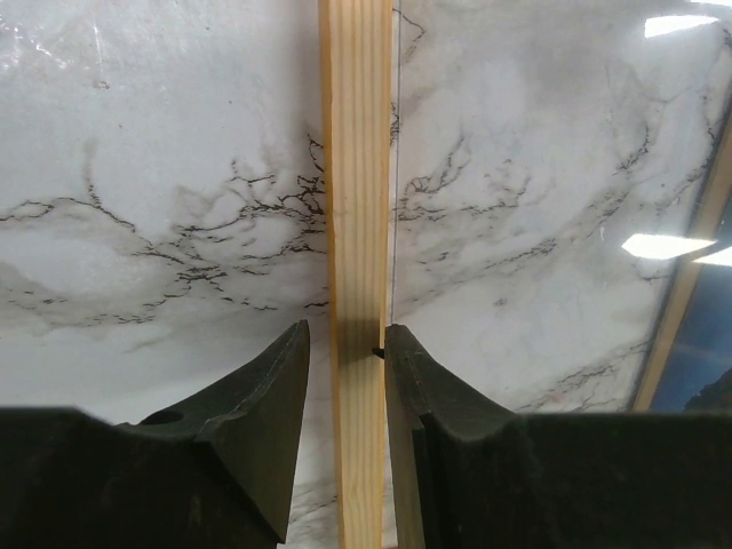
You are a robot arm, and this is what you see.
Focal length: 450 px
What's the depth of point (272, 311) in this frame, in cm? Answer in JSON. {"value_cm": 16.0}
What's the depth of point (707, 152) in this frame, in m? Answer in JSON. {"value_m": 0.181}
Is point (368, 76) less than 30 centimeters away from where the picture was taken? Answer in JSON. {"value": true}
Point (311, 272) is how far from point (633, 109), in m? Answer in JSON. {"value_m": 0.134}
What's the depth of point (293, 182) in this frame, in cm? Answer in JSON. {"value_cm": 14.4}
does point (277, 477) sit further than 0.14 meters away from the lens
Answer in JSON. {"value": false}
